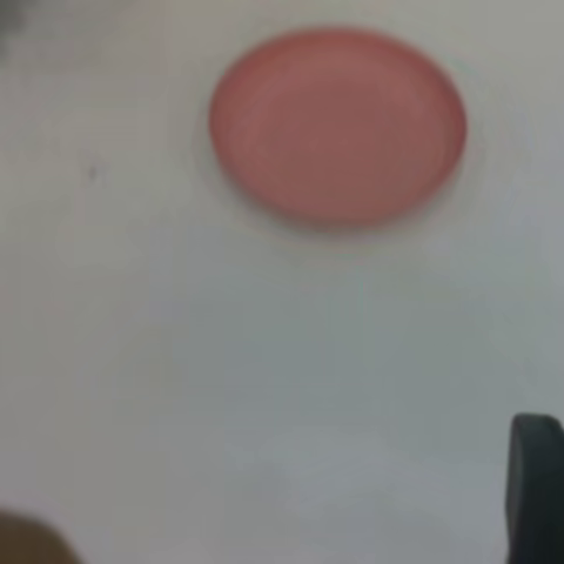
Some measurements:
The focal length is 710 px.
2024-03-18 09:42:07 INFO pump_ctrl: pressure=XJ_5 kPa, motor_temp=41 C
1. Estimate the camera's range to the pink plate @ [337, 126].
58.3 cm
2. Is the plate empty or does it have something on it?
It's empty
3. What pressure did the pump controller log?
The pump controller logged a pressure of XJ_5 kPa.
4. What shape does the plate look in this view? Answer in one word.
Oval
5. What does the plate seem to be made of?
Plastic or ceramic
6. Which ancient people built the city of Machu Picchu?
Machu Picchu was built by the Inca.
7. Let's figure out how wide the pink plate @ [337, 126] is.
20.5 cm
